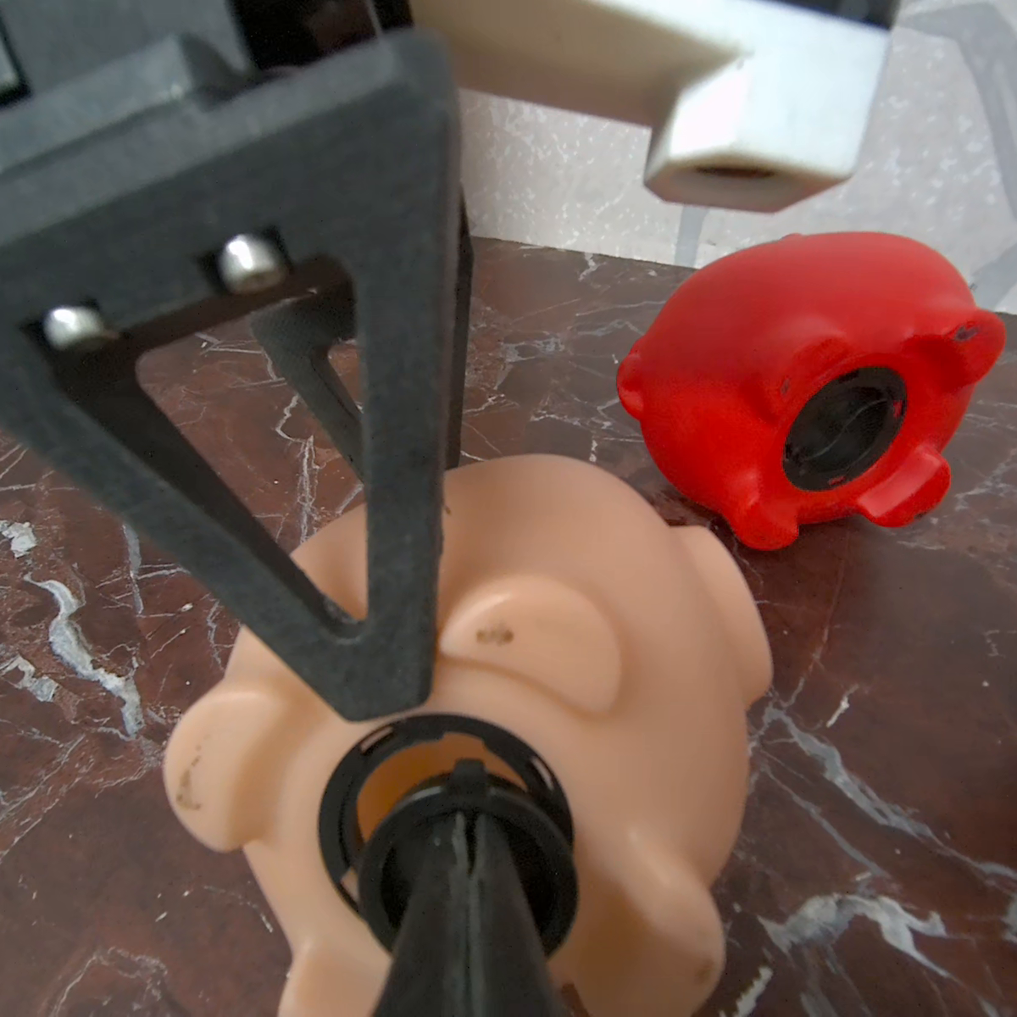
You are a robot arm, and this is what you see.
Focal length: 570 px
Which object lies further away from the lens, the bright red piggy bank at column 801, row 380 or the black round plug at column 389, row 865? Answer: The bright red piggy bank.
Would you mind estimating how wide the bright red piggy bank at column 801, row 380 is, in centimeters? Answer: Around 11 centimeters.
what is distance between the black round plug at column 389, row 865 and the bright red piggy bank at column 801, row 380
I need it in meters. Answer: Around 0.17 meters.
